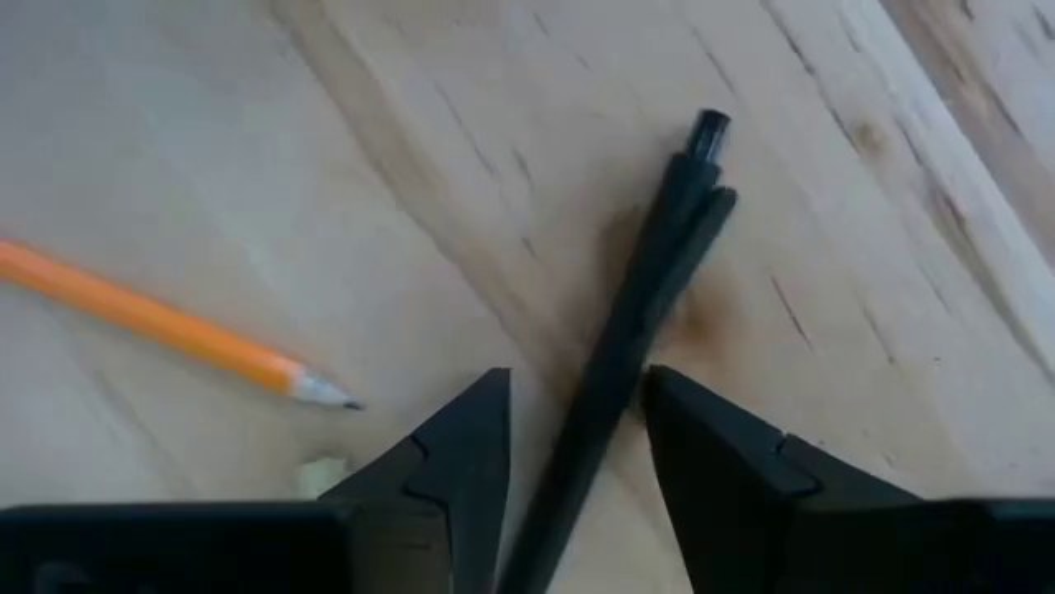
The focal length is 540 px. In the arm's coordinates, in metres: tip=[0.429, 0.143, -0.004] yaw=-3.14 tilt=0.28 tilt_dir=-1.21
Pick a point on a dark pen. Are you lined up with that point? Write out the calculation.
Dark pen: at (635, 339)
Where the gripper would land: (589, 390)
Gap right in the picture: about 0.008 m
Gap up in the picture: about 0.012 m
Picture right, in the arm's axes = (cos(yaw), sin(yaw)) = (cos(-3.14), sin(-3.14)) = (-1.000, -0.002)
Picture up, in the arm's axes = (-sin(yaw), cos(yaw)) = (0.002, -1.000)
Move = gap right * picture right + gap up * picture up = 0.008 * (-1.000, -0.002) + 0.012 * (0.002, -1.000) = (-0.008, -0.012) m
Goal = tip + move = (0.429, 0.143) + (-0.008, -0.012) = (0.421, 0.131) m
Length of the move = sqrt((-0.008)^2 + (-0.012)^2) = 0.014 m
Lined up (within 0.02 m)? 0.014 < 0.02, so yes
